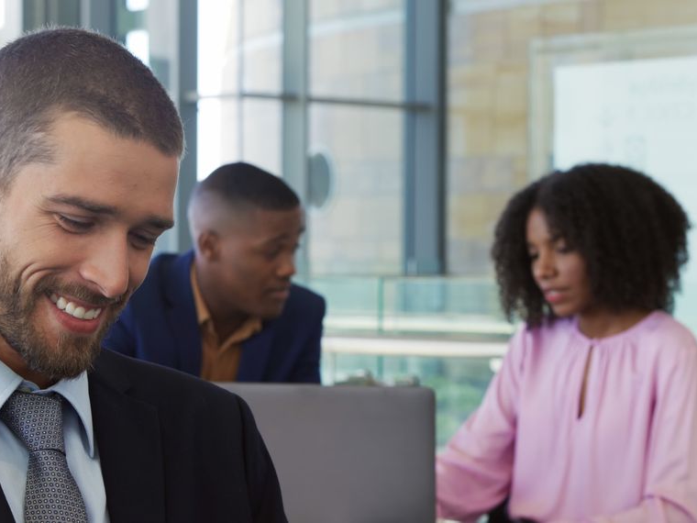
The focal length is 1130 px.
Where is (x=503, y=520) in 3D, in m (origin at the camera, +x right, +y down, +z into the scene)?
(0.32, 0.54, 2.34)

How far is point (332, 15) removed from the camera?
8.94 metres

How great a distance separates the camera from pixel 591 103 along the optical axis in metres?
8.80

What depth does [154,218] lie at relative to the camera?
3.22 ft

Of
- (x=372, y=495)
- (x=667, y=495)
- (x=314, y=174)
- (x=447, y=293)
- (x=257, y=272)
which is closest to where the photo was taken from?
(x=372, y=495)

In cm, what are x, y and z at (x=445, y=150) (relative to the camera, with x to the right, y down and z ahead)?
(81, -93, 947)

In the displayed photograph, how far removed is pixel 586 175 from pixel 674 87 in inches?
245

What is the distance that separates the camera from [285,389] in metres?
1.52

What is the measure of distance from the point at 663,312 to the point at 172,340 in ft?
3.53

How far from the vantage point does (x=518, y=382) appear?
2445mm

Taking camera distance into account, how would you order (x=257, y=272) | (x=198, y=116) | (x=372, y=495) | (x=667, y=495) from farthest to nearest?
(x=198, y=116) > (x=257, y=272) > (x=667, y=495) > (x=372, y=495)

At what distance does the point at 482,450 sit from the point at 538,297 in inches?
16.8

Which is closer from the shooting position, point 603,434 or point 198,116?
point 603,434

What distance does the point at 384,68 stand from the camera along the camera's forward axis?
9.21 m

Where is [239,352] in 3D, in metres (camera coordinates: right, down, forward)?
(-0.25, 0.21, 2.63)

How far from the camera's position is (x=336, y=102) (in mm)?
8683

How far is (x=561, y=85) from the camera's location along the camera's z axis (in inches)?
353

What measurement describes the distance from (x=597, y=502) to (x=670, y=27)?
6.83 metres

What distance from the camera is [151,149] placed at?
3.22 ft

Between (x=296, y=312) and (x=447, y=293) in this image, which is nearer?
(x=296, y=312)

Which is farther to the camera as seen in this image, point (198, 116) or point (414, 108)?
point (414, 108)

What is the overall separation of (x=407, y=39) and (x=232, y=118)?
2.29m

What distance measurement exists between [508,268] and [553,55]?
664cm
